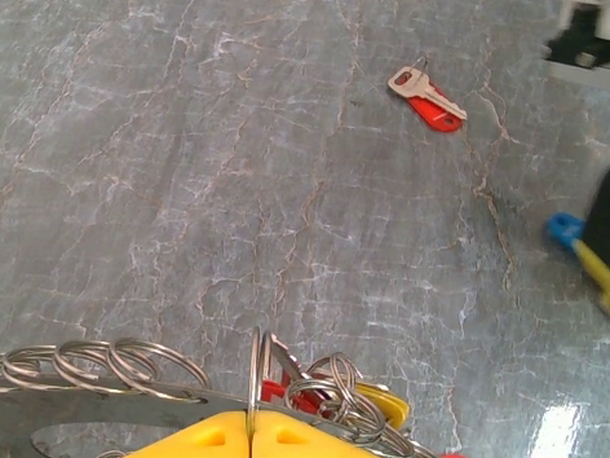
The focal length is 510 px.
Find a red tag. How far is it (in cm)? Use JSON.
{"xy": [438, 120], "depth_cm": 30.6}
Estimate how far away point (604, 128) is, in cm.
30.3
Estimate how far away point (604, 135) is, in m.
0.30
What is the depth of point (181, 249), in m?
0.27
